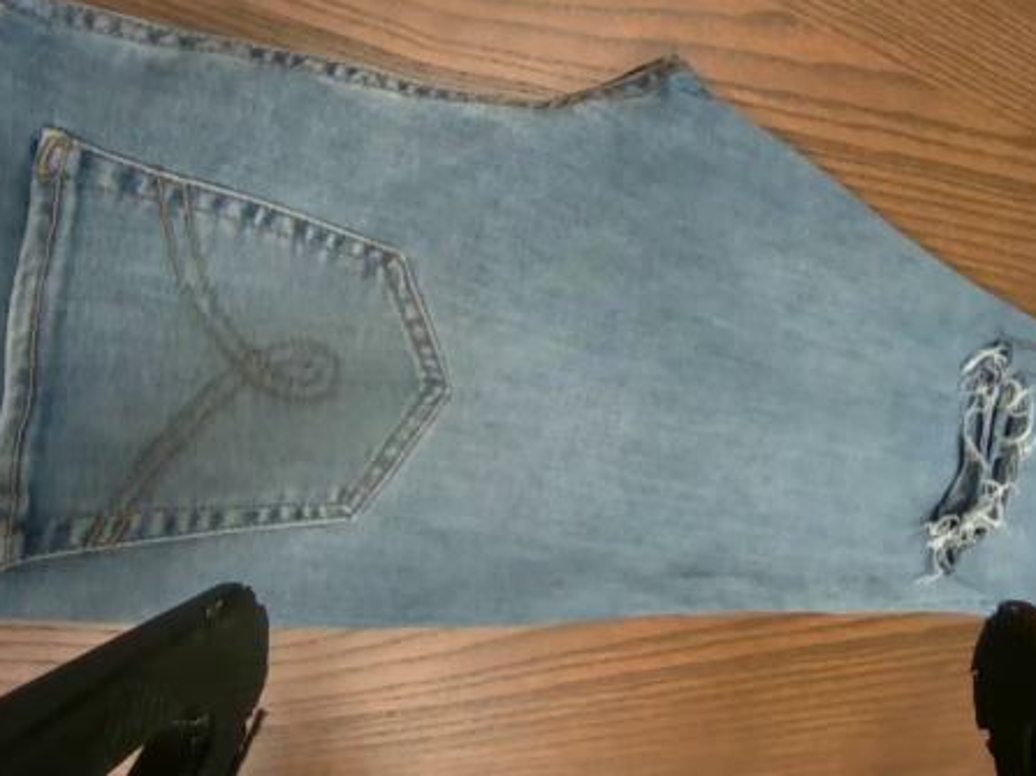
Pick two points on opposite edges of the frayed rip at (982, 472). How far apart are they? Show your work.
True span ≈ 13.0 cm
Edges: (961, 559), (1012, 354)
Span in the image = √((1012 − 961)² + (559 − 354)²) = 211 px
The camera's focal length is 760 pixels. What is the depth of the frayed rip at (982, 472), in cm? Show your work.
Depth = focal length × true span / span in the image = 760 × 13.0 / 211 = 46.8 cm
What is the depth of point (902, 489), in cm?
43.2
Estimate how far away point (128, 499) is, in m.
0.258
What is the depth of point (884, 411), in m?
0.415
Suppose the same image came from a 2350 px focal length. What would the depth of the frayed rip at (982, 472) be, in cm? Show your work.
Depth = focal length × true span / span in the image = 2350 × 13.0 / 211 = 144.8 cm
